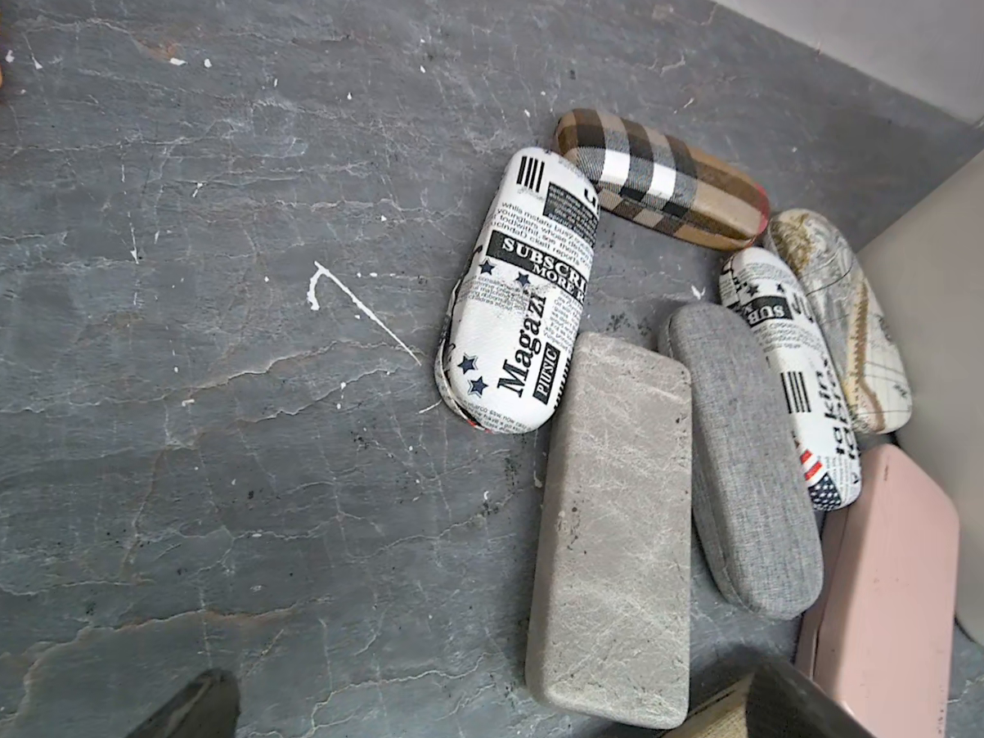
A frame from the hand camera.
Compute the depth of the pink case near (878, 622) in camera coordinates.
279mm from the camera.
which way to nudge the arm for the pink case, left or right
Right, no doubt.
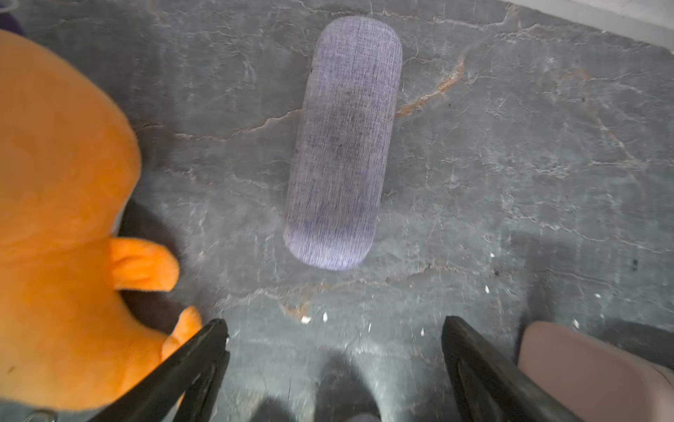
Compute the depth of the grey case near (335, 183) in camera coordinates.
151mm from the camera.
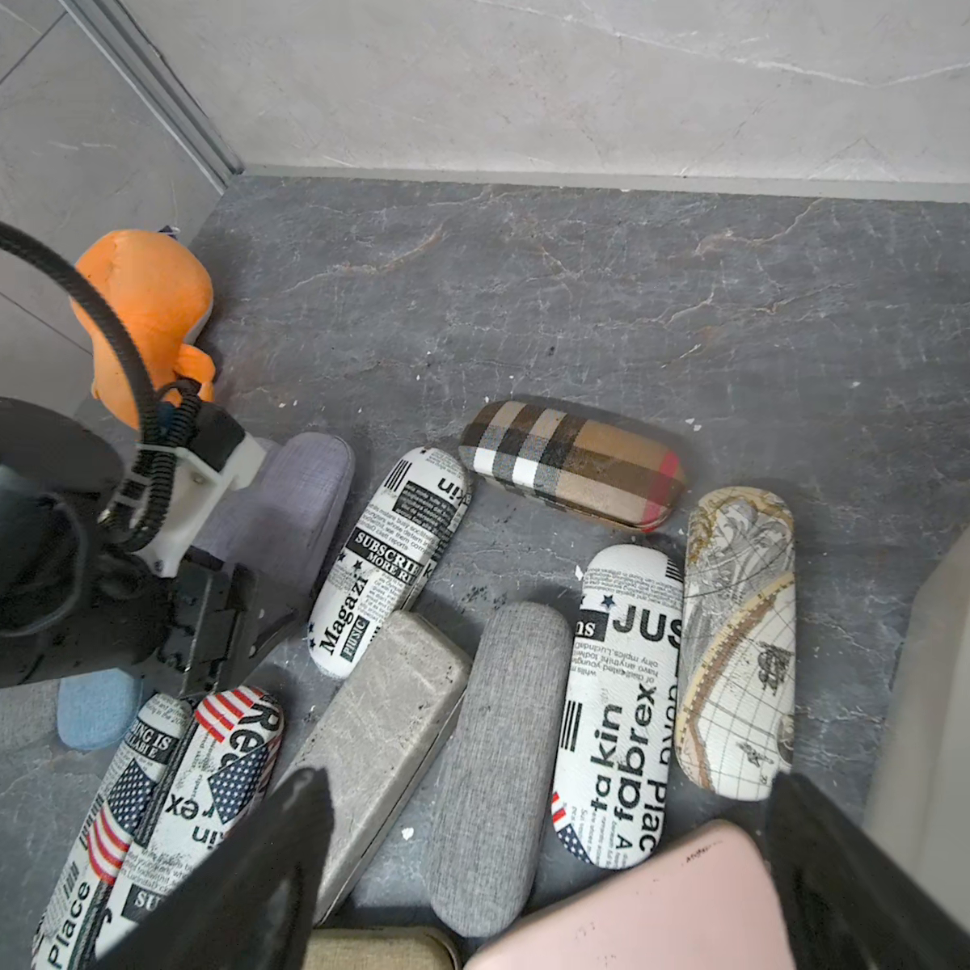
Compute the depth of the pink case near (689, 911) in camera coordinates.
252mm from the camera.
